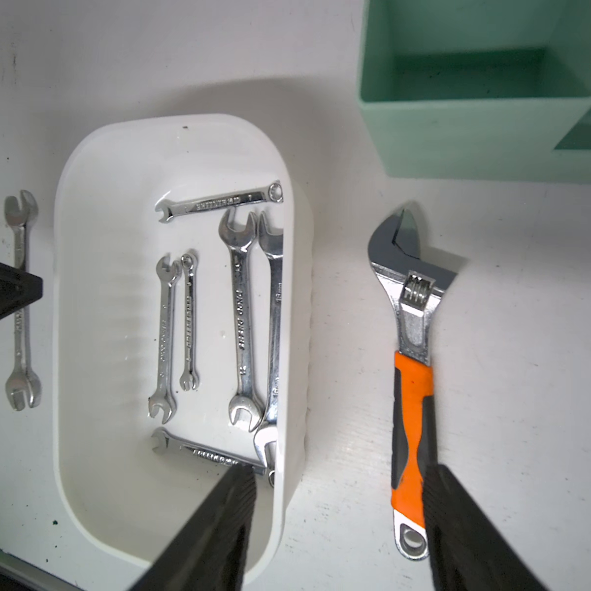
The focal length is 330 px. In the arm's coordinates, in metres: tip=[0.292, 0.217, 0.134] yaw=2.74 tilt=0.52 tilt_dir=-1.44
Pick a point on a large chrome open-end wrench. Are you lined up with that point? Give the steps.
Large chrome open-end wrench: pixel (238, 239)
Going straight down, the gripper lands at: (383, 373)
Offset right in the picture ≈ -0.103 m
Offset up in the picture ≈ 0.083 m
Picture right, in the arm's axes = (cos(yaw), sin(yaw)) = (cos(2.74), sin(2.74)) = (-0.920, 0.391)
Picture up, in the arm's axes = (-sin(yaw), cos(yaw)) = (-0.391, -0.920)
Move = offset right × picture right + offset up × picture up = -0.103 × (-0.920, 0.391) + 0.083 × (-0.391, -0.920) = (0.062, -0.117) m
Target = tip + move = (0.292, 0.217) + (0.062, -0.117) = (0.354, 0.100) m
Distance to move = √(0.062² + (-0.117)²) = 0.132 m
Lined up (within 0.02 m)? 0.132 ≥ 0.02, so no
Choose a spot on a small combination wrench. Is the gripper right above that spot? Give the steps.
Small combination wrench: pixel (189, 261)
Going straight down, the gripper lands at: (383, 373)
Offset right in the picture ≈ -0.148 m
Offset up in the picture ≈ 0.070 m
Picture right, in the arm's axes = (cos(yaw), sin(yaw)) = (cos(2.74), sin(2.74)) = (-0.920, 0.391)
Picture up, in the arm's axes = (-sin(yaw), cos(yaw)) = (-0.391, -0.920)
Move = offset right × picture right + offset up × picture up = -0.148 × (-0.920, 0.391) + 0.070 × (-0.391, -0.920) = (0.109, -0.122) m
Target = tip + move = (0.292, 0.217) + (0.109, -0.122) = (0.401, 0.095) m
Distance to move = √(0.109² + (-0.122)²) = 0.164 m
Lined up (within 0.02 m)? 0.164 ≥ 0.02, so no
